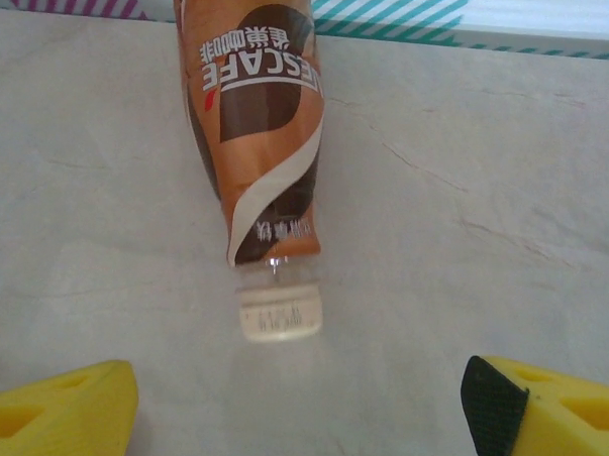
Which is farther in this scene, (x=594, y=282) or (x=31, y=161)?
(x=31, y=161)

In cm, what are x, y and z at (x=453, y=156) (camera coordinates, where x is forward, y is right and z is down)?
(18.6, 6.9, -3.3)

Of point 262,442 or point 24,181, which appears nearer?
point 262,442

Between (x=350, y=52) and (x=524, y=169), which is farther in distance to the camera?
(x=350, y=52)

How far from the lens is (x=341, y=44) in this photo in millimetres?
206

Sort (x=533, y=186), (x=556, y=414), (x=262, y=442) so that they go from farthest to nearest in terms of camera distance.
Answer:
1. (x=533, y=186)
2. (x=262, y=442)
3. (x=556, y=414)

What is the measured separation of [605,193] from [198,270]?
184mm

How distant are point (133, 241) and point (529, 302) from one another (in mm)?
178

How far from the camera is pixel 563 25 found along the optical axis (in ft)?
0.64

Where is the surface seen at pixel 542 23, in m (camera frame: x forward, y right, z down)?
(0.195, 0.116, -0.099)

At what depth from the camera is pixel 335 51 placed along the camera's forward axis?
205mm

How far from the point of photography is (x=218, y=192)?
153 mm

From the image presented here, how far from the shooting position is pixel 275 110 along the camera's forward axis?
0.467 feet

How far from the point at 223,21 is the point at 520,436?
0.15 meters

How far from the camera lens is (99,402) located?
3.01 inches

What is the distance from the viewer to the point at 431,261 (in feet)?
0.57

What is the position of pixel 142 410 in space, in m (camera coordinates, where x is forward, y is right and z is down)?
(0.166, -0.069, 0.078)

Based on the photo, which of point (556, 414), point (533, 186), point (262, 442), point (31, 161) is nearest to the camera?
point (556, 414)

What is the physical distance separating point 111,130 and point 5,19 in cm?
10.7

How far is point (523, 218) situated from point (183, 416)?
17.0 centimetres

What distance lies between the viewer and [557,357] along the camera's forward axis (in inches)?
6.34

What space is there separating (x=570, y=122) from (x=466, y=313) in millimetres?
103

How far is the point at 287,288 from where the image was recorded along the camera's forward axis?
5.68 inches
